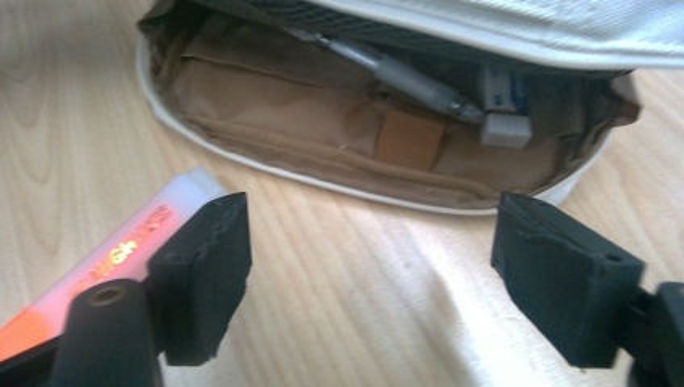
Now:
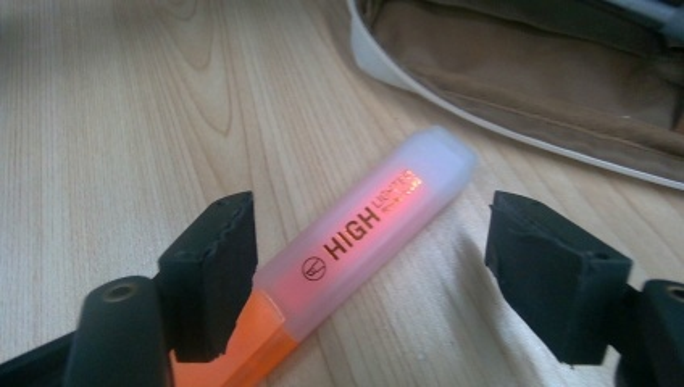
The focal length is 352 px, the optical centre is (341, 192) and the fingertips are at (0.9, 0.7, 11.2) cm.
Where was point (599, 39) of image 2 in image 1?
[336, 85]
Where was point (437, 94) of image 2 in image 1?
[204, 138]
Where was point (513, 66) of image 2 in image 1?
[271, 111]
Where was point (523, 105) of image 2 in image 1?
[272, 141]
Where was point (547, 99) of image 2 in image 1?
[290, 135]
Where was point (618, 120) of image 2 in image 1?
[336, 149]
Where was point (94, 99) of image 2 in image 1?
out of view
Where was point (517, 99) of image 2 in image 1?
[267, 136]
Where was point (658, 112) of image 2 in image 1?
[366, 140]
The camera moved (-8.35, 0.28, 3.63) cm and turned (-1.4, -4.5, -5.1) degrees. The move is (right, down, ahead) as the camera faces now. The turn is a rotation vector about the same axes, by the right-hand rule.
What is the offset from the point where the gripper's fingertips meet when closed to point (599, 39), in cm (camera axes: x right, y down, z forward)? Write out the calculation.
Match in image 1: (336, 85)
Lens distortion: small
Corrected for the turn = (336, 85) rotated by (1.4, 4.5, 5.1) degrees = (374, 76)
Parallax in x = 374 - 599 = -225 px
Pixels from centre = 374 - 341 = 33 px
Depth = (focal length * move right - pixels from centre * move ahead) / parallax = (352 * (-8.35) - 33 * 3.63) / (-225) = (-2939.2 - 119.79) / (-225) = -3058.99 / (-225) = 13.6 cm
Right of the camera ≈ 10.1 cm
Down from the camera ≈ -6.0 cm
From the fingertips = (right, down, depth) - fingertips = (10.1, -6.0, 13.6) - (0.9, 0.7, 11.2) = (9.2, -6.7, 2.4) cm
Between the fingers? no
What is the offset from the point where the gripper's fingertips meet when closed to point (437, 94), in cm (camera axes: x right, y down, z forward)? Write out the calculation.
Match in image 1: (204, 138)
Lens distortion: small
Corrected for the turn = (204, 138) rotated by (1.4, 4.5, 5.1) degrees = (240, 120)
Parallax in x = 240 - 437 = -197 px
Pixels from centre = 240 - 341 = -101 px
Depth = (focal length * move right - pixels from centre * move ahead) / parallax = (352 * (-8.35) - (-101) * 3.63) / (-197) = (-2939.2 - (-366.63)) / (-197) = -2572.57 / (-197) = 13.1 cm
Right of the camera = (x - centre x) * depth / focal length = (437 - 341) * 13.1 / 352 = 3.6 cm
Down from the camera = (y - centre y) * depth / focal length = (94 - 192) * 13.1 / 352 = -3.6 cm
From the fingertips = (right, down, depth) - fingertips = (3.6, -3.6, 13.1) - (0.9, 0.7, 11.2) = (2.7, -4.3, 1.9) cm
Between the fingers? no
